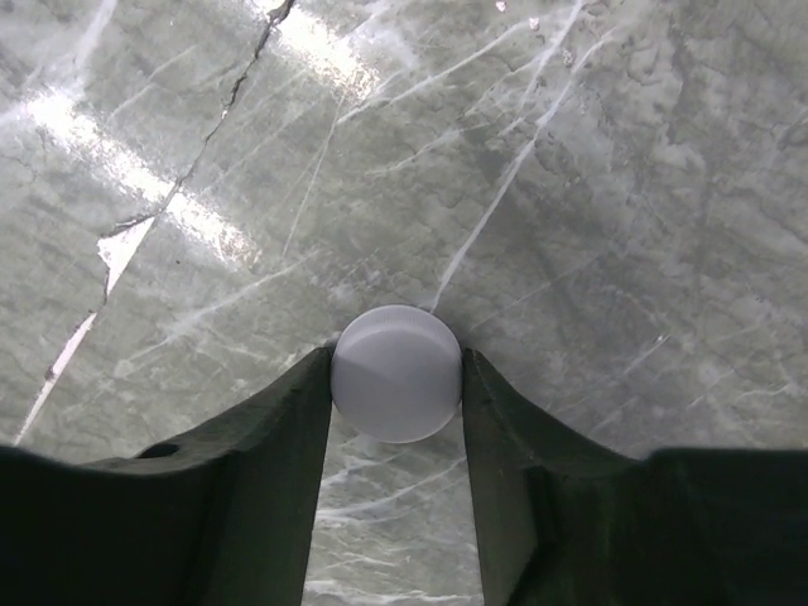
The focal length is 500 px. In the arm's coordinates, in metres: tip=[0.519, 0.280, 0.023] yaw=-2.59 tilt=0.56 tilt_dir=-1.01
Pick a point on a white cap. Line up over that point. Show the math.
White cap: pixel (397, 366)
Where the gripper would land: (395, 361)
Offset right in the picture ≈ 0.001 m
Offset up in the picture ≈ 0.004 m
Picture right, in the arm's axes = (cos(yaw), sin(yaw)) = (cos(-2.59), sin(-2.59)) = (-0.852, -0.524)
Picture up, in the arm's axes = (-sin(yaw), cos(yaw)) = (0.524, -0.852)
Move = offset right * picture right + offset up * picture up = 0.001 * (-0.852, -0.524) + 0.004 * (0.524, -0.852) = (0.001, -0.004) m
Goal = tip + move = (0.519, 0.280) + (0.001, -0.004) = (0.520, 0.276) m
Distance to move = sqrt(0.001^2 + (-0.004)^2) = 0.004 m
Lined up before moving (within 0.02 m)? 0.004 < 0.02, so yes
